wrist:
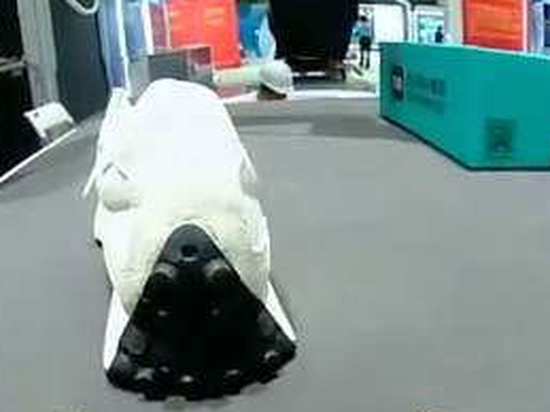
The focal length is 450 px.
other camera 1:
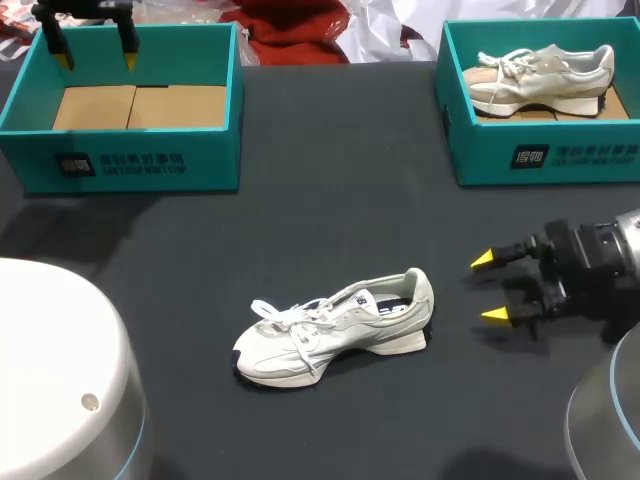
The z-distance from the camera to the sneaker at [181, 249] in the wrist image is 157 mm.
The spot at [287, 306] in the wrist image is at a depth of 248 mm.
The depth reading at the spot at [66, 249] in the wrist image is 339 mm.
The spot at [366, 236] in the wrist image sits 329 mm from the camera.
